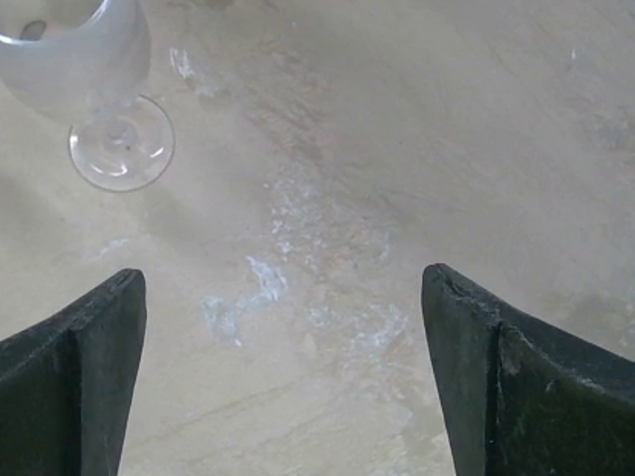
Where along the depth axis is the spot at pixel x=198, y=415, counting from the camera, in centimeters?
Around 36.1 centimeters.
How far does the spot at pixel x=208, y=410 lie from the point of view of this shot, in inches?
The spot at pixel x=208, y=410 sits about 14.3 inches away.
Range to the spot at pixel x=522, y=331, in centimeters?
10.0 centimeters, roughly.
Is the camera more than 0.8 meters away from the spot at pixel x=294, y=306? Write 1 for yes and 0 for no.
0
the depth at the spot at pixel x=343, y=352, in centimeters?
It's 38.1 centimeters away.
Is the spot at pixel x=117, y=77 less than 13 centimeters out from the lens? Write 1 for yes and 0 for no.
0
